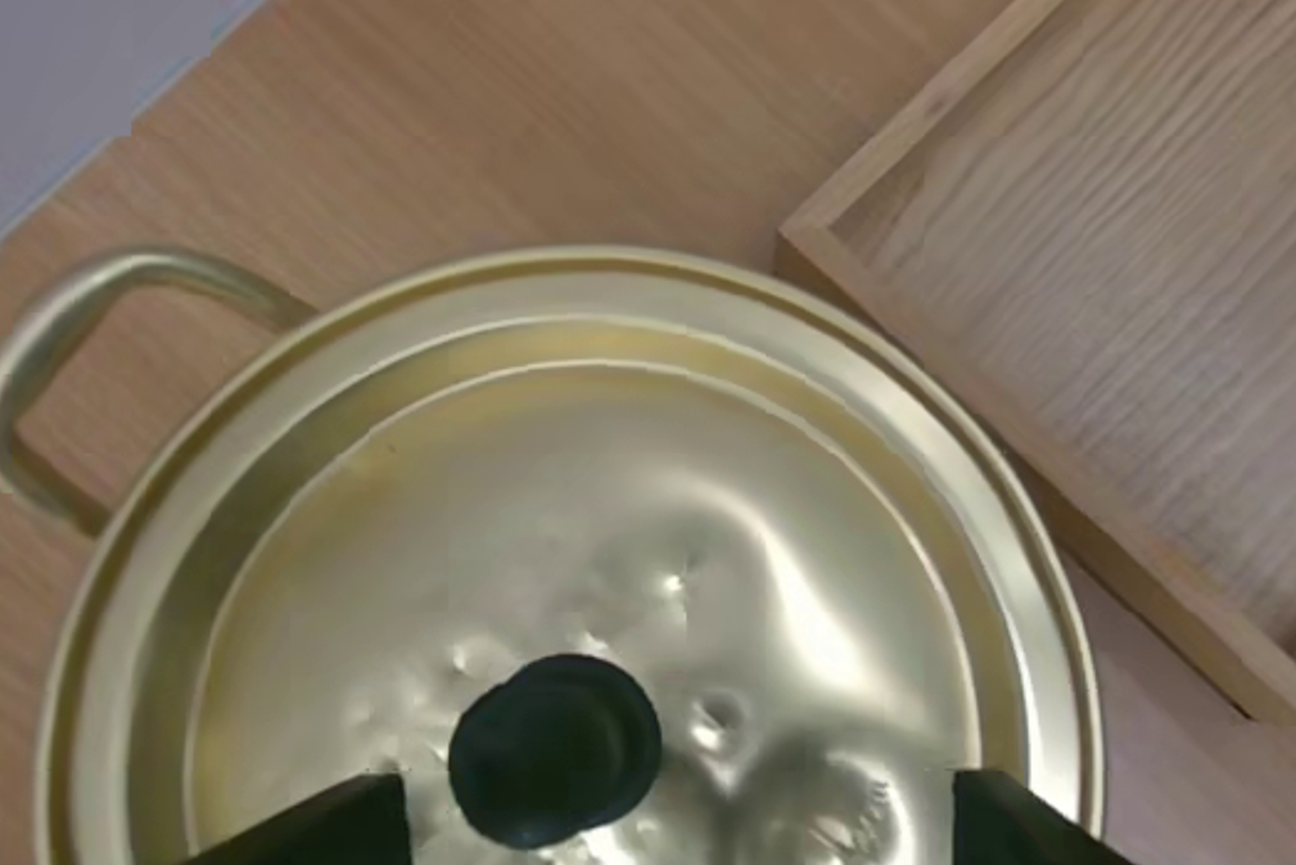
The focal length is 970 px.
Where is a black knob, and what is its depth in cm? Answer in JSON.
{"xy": [553, 757], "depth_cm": 12.9}
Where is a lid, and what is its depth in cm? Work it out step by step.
Location: (657, 467)
Edges: (50, 706), (1094, 706)
Apparent size = 1094 − 50 = 1044 px
Real size ≈ 16.7 cm
Depth = focal length × real size / apparent size = 970 × 16.7 / 1044 = 15.5 cm
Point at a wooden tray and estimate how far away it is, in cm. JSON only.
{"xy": [1215, 236], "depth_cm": 23.2}
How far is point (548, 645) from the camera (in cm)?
15.4
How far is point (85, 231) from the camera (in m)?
0.238
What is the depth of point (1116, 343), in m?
0.229
